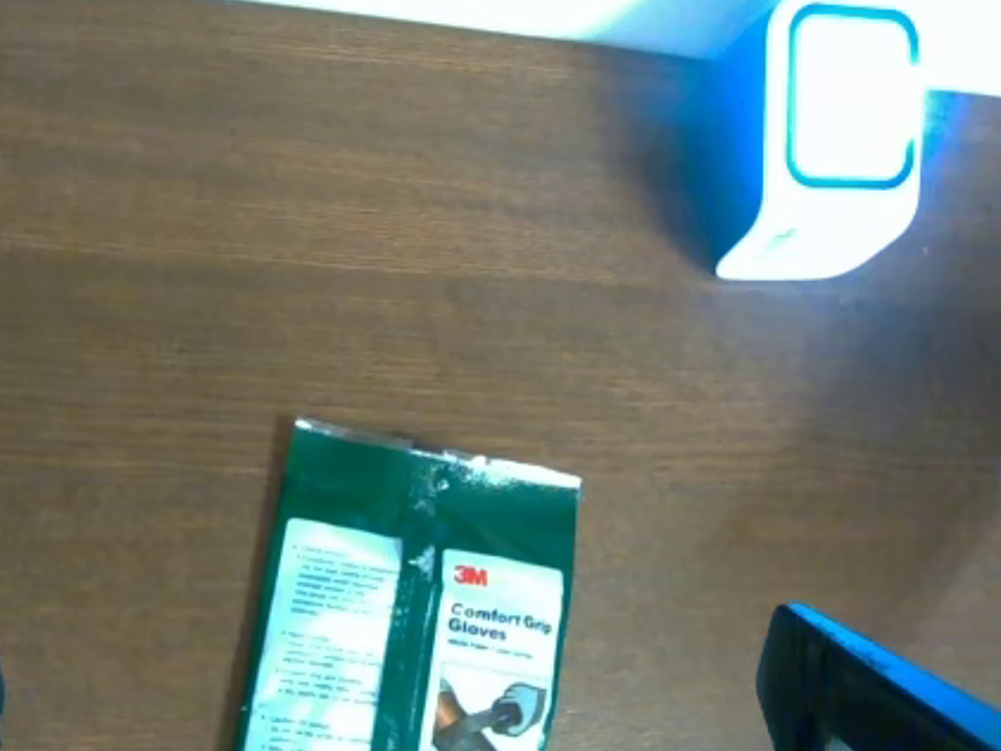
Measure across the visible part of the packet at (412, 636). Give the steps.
Physical size: about 13.5 cm
Edge pixels: (260, 611), (557, 661)
Apparent size = sqrt((557 - 260)^2 + (661 - 611)^2) = 301 px
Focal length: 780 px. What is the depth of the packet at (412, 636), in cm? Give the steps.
Distance = focal length * physical size / apparent size = 780 * 13.5 / 301 = 35.0 cm
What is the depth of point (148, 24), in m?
0.392
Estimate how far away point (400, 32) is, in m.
0.421
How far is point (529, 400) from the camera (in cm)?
38.0
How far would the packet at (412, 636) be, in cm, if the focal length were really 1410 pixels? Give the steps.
Distance = focal length * physical size / apparent size = 1410 * 13.5 / 301 = 63.2 cm
